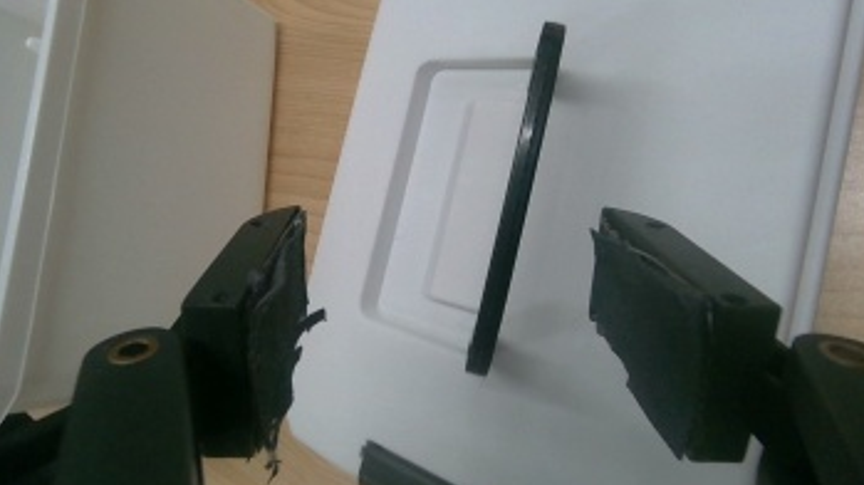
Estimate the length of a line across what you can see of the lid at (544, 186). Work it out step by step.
True span ≈ 17.5 cm
Edge pixels: (345, 147), (823, 242)
Span in pixels = √((823 - 345)² + (242 - 147)²) = 487 px
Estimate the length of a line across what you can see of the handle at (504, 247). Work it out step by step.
True span ≈ 10.4 cm
Edge pixels: (476, 374), (556, 22)
Span in pixels = √((556 - 476)² + (374 - 22)²) = 361 px
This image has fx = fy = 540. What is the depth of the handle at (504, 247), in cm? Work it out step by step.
Depth = focal length × true span / span in pixels = 540 × 10.4 / 361 = 15.6 cm
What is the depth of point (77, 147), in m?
0.21
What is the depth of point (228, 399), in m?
0.07
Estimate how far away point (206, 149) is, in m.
0.27
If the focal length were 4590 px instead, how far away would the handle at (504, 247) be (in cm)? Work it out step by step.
Depth = focal length × true span / span in pixels = 4590 × 10.4 / 361 = 132.2 cm
